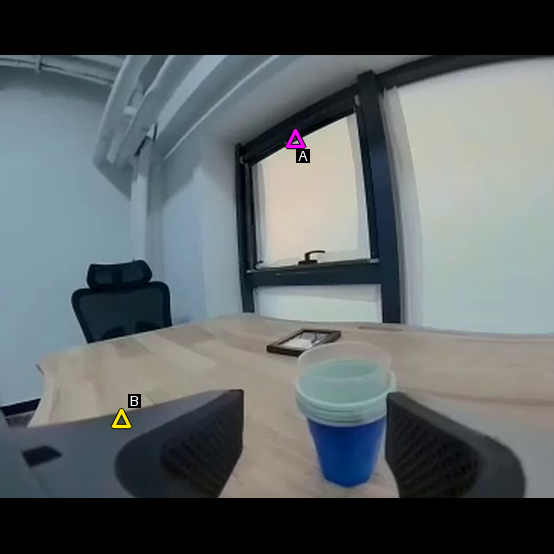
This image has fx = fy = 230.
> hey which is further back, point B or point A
point A
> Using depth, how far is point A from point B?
133.6 cm
